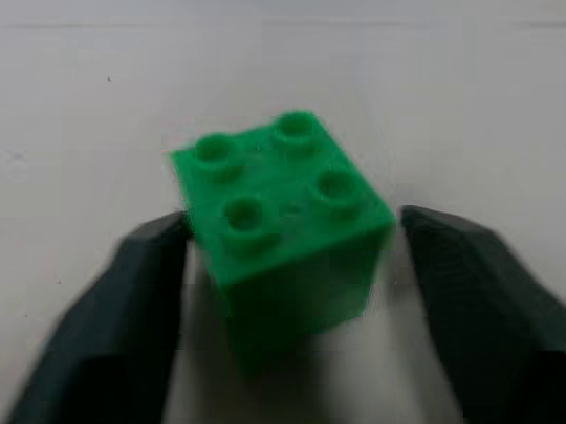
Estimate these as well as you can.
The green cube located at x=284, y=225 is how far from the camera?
Looking through the camera, the green cube located at x=284, y=225 is about 7.6 centimetres away.

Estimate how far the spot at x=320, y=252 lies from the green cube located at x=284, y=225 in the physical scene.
As the crow flies, the green cube located at x=284, y=225 to the spot at x=320, y=252 is 0.8 centimetres.

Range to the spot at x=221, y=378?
Measured from the camera, the spot at x=221, y=378 is 8.9 centimetres away.

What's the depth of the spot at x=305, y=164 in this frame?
The spot at x=305, y=164 sits 8.6 centimetres from the camera.

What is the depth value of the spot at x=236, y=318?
In camera coordinates, the spot at x=236, y=318 has a depth of 7.8 centimetres.

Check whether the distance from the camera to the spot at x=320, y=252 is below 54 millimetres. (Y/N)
N

